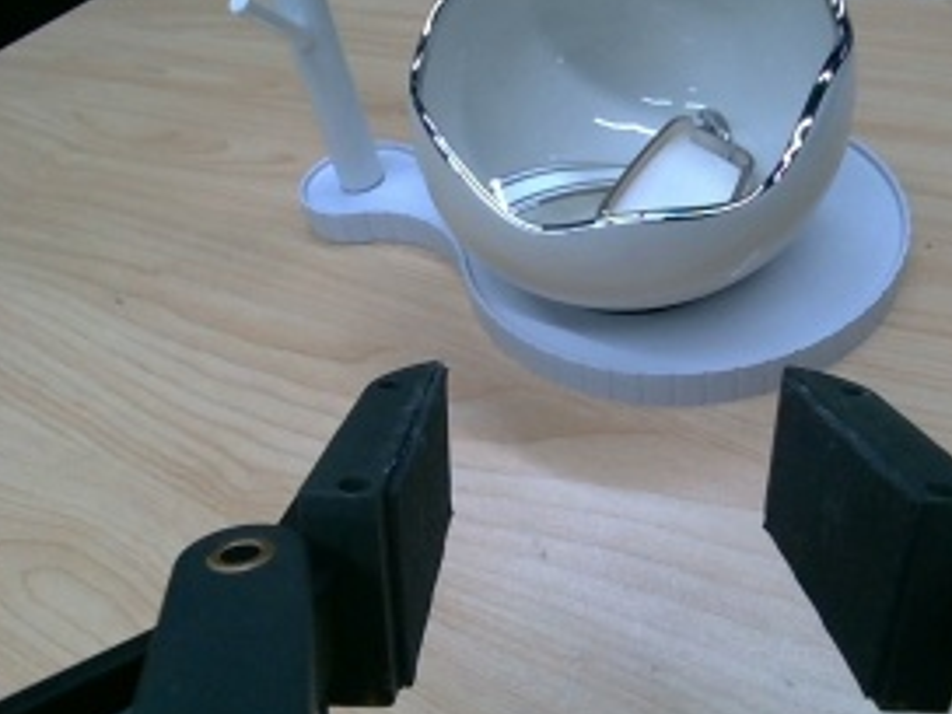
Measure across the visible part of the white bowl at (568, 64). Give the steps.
Real size ~ 12.2 cm
Edge pixels: (418, 145), (845, 145)
Apparent size = 845 - 418 = 427 px
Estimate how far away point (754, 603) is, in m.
0.20
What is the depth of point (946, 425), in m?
0.23
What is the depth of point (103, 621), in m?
0.23
